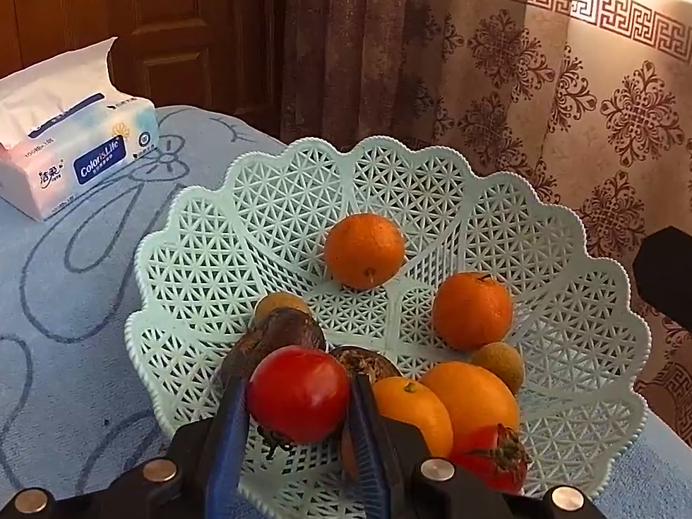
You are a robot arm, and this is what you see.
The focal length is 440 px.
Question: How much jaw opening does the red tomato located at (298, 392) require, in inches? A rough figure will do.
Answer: 1

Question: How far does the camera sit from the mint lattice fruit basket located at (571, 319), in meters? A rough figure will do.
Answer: 0.18

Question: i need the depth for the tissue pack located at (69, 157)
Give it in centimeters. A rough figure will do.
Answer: 27

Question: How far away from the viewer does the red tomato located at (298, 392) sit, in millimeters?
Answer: 110

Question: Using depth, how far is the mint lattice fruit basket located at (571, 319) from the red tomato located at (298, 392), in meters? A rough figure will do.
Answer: 0.15

